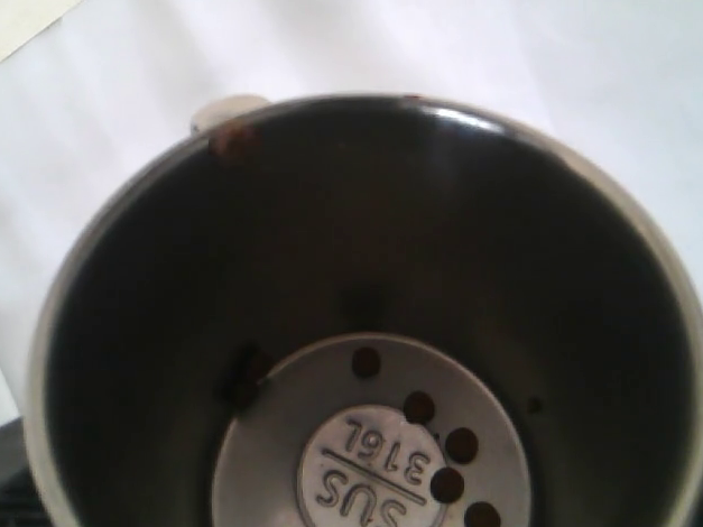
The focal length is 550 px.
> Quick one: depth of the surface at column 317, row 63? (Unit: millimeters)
434 mm.
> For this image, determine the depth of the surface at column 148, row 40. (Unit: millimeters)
472 mm.
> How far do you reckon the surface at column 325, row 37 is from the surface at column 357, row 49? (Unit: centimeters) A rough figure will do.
3 cm.
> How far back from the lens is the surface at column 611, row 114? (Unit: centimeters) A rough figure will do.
38 cm.
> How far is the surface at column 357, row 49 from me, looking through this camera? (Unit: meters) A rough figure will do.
0.42 m.
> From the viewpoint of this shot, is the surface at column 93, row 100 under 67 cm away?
Yes.
